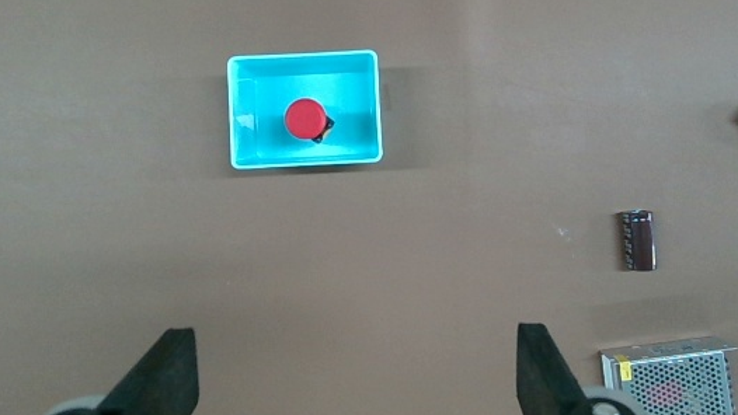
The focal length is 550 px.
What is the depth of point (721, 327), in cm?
58.3
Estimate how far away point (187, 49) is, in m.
0.589
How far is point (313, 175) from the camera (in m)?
0.584
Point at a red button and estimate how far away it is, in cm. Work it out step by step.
Position in the image: (303, 119)
Edges: (285, 119), (326, 119)
Span in the image = 326 - 285 = 41 px
Physical span ≈ 3.8 cm
Distance from the camera = focal length * physical span / span in the image = 550 * 3.8 / 41 = 51.0 cm
